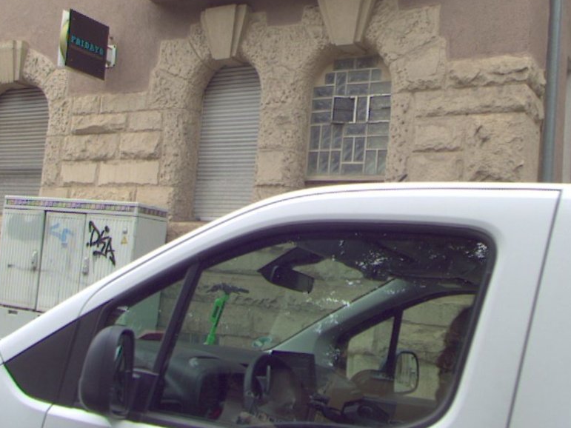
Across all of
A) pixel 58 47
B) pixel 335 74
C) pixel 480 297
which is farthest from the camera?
pixel 58 47

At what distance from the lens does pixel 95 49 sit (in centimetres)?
851

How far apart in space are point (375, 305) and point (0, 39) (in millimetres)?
8434

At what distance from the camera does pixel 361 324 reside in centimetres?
318

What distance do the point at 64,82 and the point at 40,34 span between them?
841 millimetres

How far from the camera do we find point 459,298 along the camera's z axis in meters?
1.55

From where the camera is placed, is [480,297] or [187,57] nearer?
[480,297]

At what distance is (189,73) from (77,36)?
1.46 m

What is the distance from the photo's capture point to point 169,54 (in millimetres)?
8297

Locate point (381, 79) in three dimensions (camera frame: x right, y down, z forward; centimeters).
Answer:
(93, -125, 716)

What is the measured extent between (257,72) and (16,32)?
150 inches

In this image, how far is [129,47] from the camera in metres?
8.63

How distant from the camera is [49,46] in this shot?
9375 mm

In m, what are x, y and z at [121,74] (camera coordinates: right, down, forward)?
(-1.94, -1.58, 8.65)

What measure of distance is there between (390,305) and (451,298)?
4.85 feet

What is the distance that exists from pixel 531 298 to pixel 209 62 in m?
6.93

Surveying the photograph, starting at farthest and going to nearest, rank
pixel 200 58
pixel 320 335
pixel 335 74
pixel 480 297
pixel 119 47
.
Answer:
pixel 119 47 → pixel 200 58 → pixel 335 74 → pixel 320 335 → pixel 480 297

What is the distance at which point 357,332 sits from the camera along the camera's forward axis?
3.20m

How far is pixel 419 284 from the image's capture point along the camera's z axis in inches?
61.4

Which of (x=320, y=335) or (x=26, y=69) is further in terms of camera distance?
(x=26, y=69)

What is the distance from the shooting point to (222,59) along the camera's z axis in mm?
7864

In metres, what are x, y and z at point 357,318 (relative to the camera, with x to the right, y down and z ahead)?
(0.31, 0.43, 3.12)
